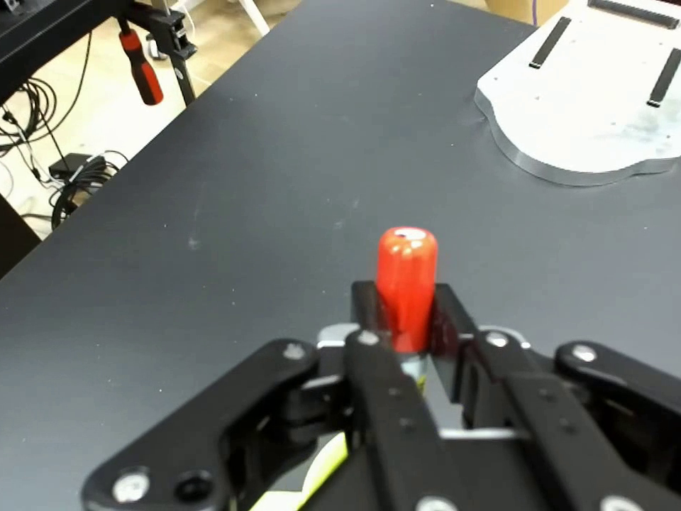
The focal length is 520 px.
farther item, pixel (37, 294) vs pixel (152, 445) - pixel (37, 294)
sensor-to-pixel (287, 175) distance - 47.7 cm
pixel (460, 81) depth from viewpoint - 54.1 cm
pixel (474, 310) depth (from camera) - 40.0 cm
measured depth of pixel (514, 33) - 58.3 cm
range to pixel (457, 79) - 54.3 cm
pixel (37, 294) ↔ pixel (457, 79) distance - 44.4 cm
